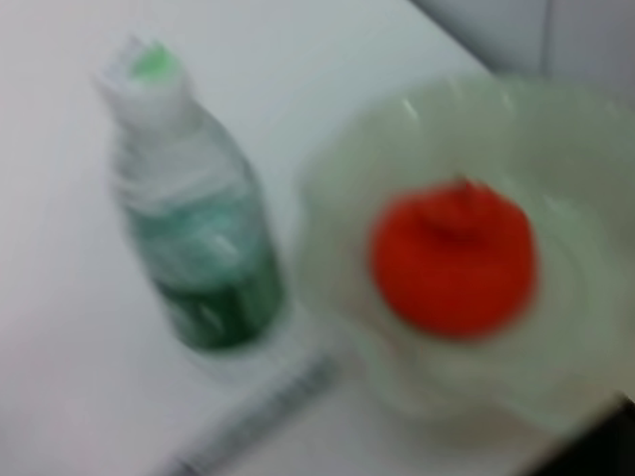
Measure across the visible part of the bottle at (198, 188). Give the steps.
Physical span: about 5.3 cm
Endpoints: (124, 217), (250, 169)
Span in pixels = sqrt((250 - 124)^2 + (217 - 169)^2) = 135 px
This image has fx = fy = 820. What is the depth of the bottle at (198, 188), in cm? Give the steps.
Depth = focal length * physical span / span in pixels = 820 * 5.3 / 135 = 32.2 cm
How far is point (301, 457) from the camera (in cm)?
37.9
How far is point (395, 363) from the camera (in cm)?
38.4
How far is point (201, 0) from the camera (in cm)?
60.3
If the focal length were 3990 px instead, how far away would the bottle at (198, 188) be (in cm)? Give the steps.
Depth = focal length * physical span / span in pixels = 3990 * 5.3 / 135 = 156.6 cm
